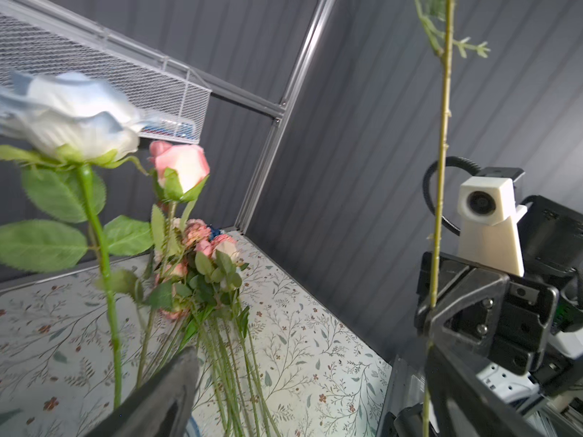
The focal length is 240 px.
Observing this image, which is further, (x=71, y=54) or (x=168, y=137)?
(x=168, y=137)

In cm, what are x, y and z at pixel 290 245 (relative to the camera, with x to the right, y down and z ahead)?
(0.1, 9.6, 94.1)

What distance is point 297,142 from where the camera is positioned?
2.844ft

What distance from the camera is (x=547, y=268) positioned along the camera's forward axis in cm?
21.9

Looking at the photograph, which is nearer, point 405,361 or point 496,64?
point 496,64

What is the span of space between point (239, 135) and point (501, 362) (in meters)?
0.778

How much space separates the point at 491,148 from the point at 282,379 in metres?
0.727

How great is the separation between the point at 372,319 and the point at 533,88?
28.27 inches

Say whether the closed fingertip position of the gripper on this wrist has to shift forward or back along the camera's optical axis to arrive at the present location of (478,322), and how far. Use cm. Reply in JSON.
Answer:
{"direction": "forward", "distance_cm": 9.2}

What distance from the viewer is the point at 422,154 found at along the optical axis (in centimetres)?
65.6

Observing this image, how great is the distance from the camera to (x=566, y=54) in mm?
479

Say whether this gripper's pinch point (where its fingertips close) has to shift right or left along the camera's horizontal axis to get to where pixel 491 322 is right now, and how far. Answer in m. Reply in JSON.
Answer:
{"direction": "right", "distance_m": 0.153}

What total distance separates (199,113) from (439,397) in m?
0.553

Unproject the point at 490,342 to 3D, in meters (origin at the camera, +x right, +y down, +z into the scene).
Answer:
(0.164, 0.095, 0.188)

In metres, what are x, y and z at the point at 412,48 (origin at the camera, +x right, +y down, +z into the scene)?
(0.329, -0.429, 0.637)

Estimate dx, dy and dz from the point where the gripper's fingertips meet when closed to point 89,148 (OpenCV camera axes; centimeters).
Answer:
(-14.3, -9.5, 8.5)

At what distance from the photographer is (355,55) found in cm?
72.1

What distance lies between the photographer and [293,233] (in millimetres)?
927

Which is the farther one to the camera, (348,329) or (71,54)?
(348,329)

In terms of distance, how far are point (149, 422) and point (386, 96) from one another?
2.603ft

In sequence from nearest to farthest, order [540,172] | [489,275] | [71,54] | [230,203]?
[489,275] → [71,54] → [540,172] → [230,203]

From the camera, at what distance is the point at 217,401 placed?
470mm

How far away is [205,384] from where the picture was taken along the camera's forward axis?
0.497 metres

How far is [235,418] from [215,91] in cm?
66.1

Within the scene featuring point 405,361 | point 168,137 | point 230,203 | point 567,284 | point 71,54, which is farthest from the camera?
point 230,203

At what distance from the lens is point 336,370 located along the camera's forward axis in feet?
2.098

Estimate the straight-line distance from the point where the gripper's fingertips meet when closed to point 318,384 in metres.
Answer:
0.594
